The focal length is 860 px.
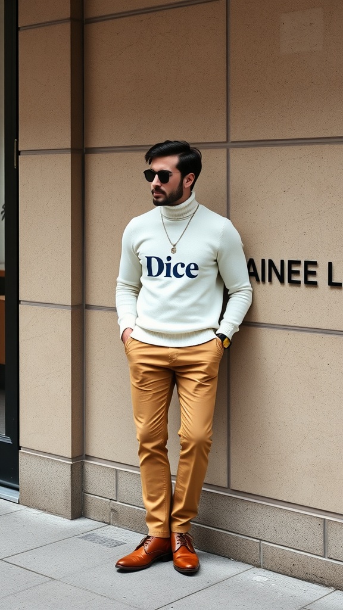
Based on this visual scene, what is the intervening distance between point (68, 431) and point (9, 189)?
1758mm

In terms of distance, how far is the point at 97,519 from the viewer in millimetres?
5703

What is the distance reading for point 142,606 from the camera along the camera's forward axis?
4.35 metres

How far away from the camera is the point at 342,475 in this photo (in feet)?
14.8

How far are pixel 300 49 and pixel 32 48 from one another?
2047 mm

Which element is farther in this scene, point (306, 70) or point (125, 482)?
point (125, 482)

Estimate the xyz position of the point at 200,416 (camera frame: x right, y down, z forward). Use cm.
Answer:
(16, 61, 470)

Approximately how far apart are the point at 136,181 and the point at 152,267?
75cm

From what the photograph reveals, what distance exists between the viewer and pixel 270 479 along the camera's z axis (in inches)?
190

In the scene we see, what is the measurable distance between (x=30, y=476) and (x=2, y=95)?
2.69 metres

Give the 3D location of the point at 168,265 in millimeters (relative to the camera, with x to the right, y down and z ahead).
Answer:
(-15, -220, 4758)

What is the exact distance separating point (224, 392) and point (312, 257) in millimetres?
995

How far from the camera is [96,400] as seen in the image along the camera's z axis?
18.6 ft

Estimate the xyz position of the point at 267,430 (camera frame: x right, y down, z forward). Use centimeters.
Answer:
(54, 70, 481)

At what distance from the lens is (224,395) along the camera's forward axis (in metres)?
5.00

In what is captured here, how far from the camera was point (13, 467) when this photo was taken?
621 centimetres

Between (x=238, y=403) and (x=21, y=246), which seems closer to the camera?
(x=238, y=403)

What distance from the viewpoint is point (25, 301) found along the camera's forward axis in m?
5.96

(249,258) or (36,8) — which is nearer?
(249,258)

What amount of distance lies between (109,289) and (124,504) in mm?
1391

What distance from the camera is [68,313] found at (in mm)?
5648
